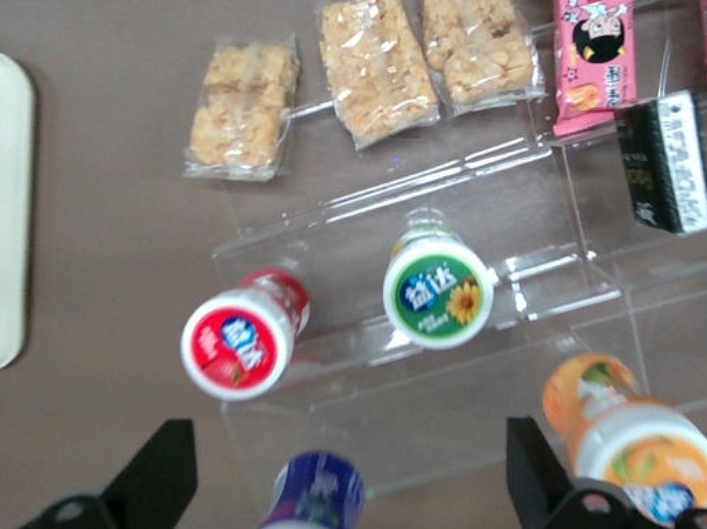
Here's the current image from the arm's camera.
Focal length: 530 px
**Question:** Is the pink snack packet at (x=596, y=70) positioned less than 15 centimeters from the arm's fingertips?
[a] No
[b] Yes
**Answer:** a

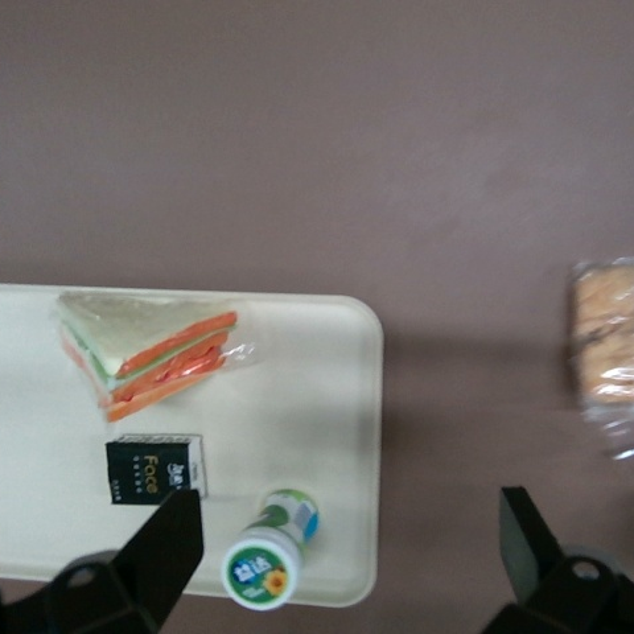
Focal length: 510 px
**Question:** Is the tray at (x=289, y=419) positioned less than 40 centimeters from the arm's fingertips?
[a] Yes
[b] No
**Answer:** a

